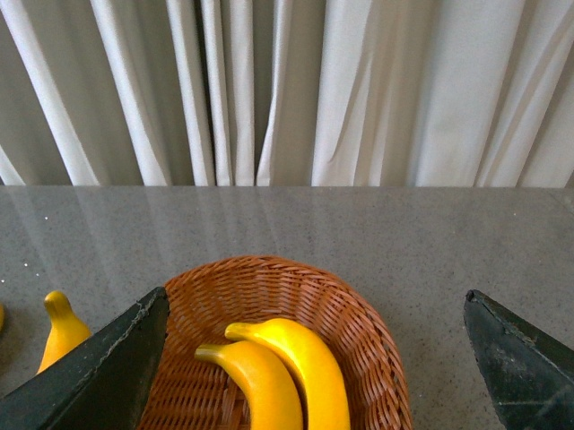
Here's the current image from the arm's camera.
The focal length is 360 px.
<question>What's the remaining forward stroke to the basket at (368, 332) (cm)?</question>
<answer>14.1 centimetres</answer>
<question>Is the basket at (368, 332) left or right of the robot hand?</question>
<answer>right</answer>
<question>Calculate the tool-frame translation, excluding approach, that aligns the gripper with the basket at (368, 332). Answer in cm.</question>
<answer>6.1 centimetres right and 16.9 centimetres down</answer>
